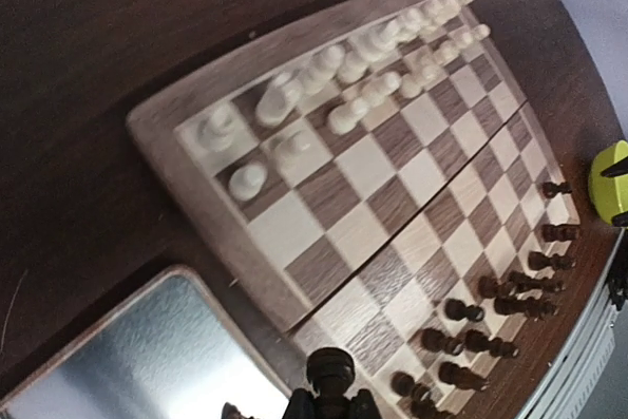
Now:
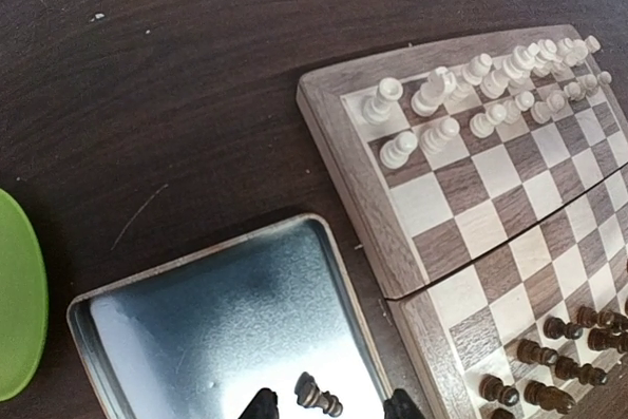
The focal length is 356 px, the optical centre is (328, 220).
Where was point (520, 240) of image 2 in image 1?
[404, 234]
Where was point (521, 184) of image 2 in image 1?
[396, 173]
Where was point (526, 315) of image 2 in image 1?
[423, 305]
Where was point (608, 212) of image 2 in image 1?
[497, 174]
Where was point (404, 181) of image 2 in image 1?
[263, 209]
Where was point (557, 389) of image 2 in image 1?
[470, 371]
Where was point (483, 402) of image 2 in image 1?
[399, 398]
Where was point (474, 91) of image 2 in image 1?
[328, 82]
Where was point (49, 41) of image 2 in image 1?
out of view
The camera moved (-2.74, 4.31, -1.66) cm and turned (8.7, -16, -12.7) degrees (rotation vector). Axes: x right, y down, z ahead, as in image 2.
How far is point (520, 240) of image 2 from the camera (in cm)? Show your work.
Match in image 1: (404, 234)
Lens distortion: too large to triangulate
Depth: about 20.7 cm
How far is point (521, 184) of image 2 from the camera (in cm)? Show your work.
Match in image 1: (396, 173)
Lens distortion: too large to triangulate
Depth: about 21.3 cm
